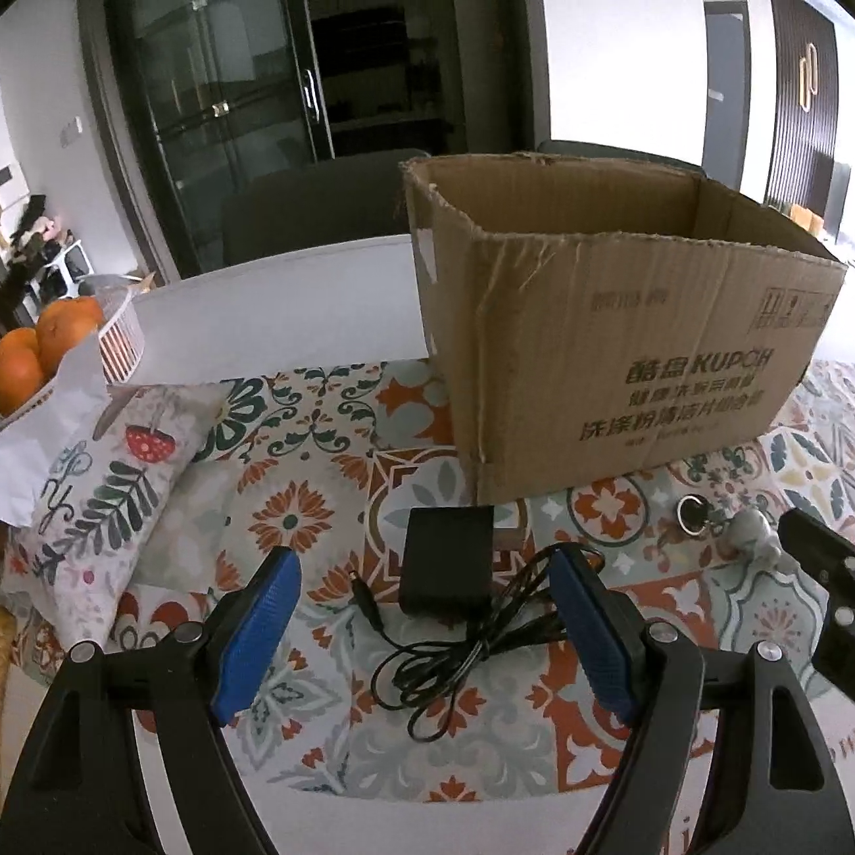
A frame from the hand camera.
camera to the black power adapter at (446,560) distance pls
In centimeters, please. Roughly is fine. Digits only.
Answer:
18
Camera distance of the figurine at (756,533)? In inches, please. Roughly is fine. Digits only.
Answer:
6
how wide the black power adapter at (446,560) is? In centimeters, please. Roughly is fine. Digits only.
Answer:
4
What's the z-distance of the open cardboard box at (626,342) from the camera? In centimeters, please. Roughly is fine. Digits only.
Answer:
14
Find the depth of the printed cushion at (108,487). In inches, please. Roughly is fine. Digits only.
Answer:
8
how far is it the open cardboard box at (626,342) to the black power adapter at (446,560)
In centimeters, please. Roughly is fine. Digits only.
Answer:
12
